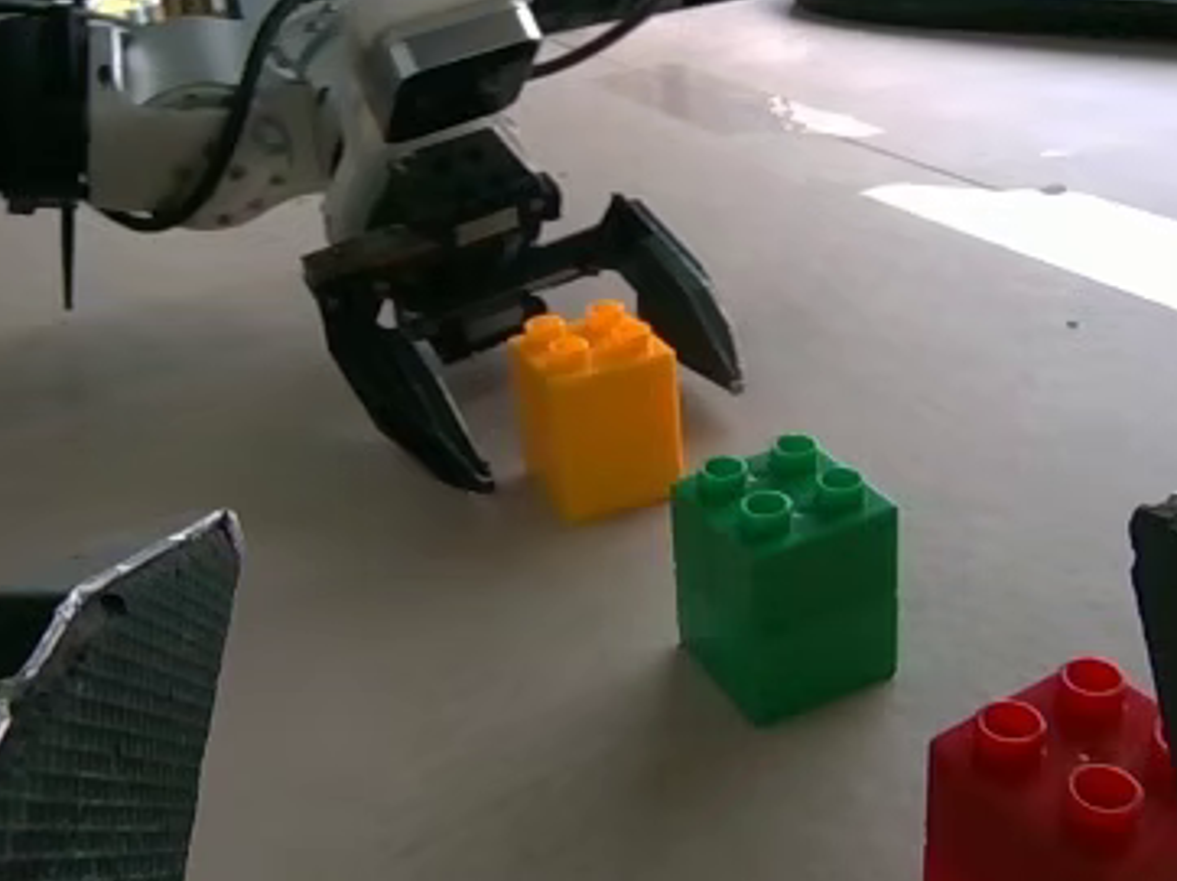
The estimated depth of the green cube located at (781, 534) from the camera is 23.1 centimeters.
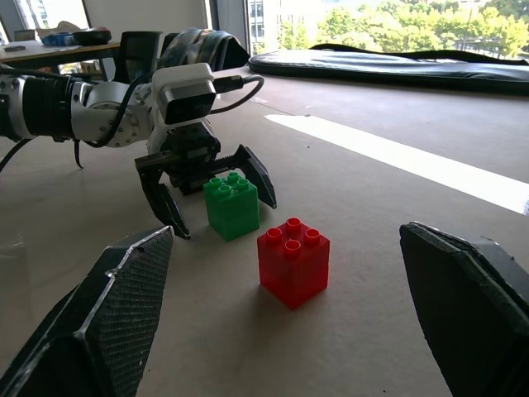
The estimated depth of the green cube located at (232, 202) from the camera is 24.7 centimeters.
